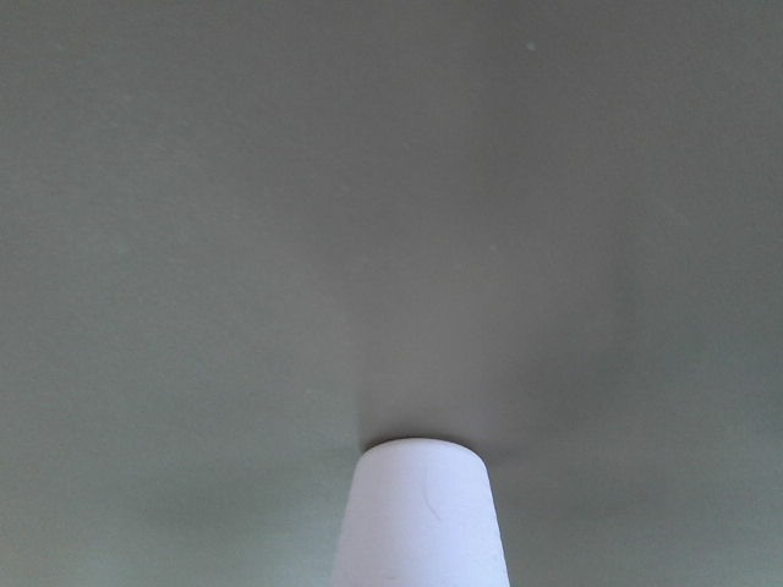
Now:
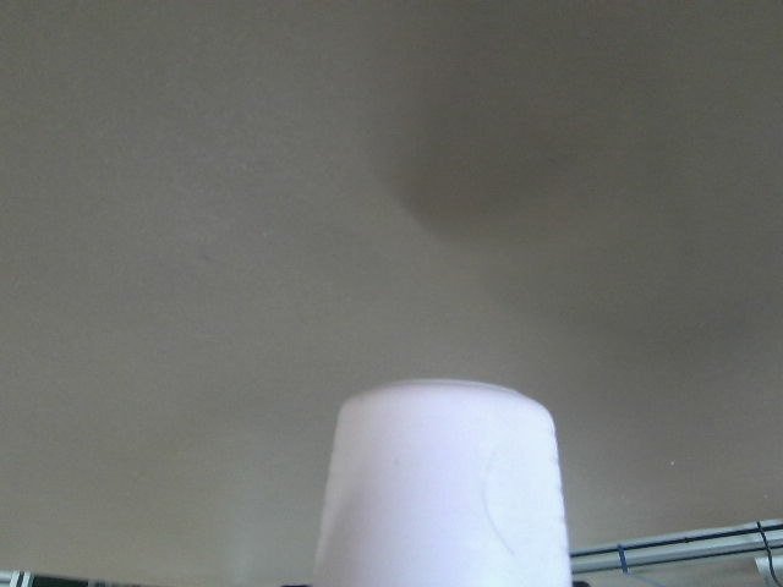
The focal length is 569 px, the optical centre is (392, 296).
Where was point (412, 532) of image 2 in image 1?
out of view
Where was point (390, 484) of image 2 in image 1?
out of view
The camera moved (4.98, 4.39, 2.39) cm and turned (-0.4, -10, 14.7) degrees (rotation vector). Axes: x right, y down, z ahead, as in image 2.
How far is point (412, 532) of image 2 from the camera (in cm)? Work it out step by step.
Match in image 1: out of view, so can't triangulate
Estimated depth ≈ 10.0 cm
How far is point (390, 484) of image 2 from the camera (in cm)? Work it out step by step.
Match in image 1: out of view, so can't triangulate
Estimated depth ≈ 10.6 cm
